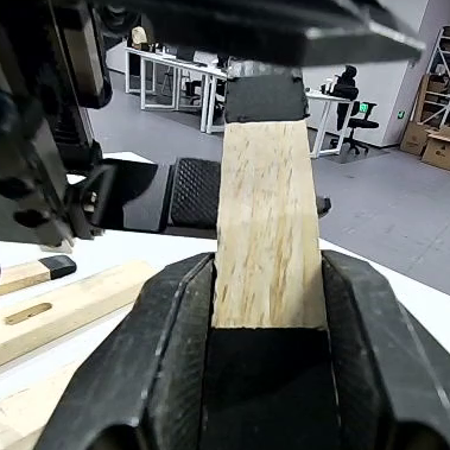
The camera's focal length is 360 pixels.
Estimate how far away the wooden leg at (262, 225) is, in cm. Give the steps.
True span ≈ 2.7 cm
Endpoints: (217, 225), (317, 225)
Span in pixels = 317 − 217 = 100 px
Depth = focal length × true span / span in pixels = 360 × 2.7 / 100 = 9.7 cm
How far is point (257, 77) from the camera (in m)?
0.12
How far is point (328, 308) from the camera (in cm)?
8.4
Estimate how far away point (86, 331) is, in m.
0.29
